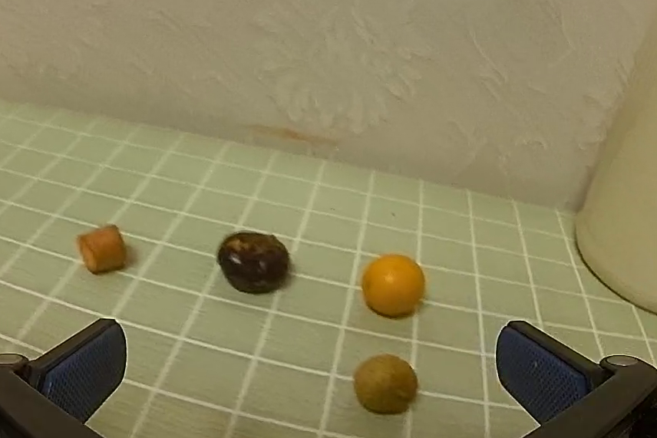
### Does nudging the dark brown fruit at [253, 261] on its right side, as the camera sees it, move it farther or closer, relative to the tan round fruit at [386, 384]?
Farther

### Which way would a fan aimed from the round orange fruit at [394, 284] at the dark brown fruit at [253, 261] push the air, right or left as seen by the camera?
Left

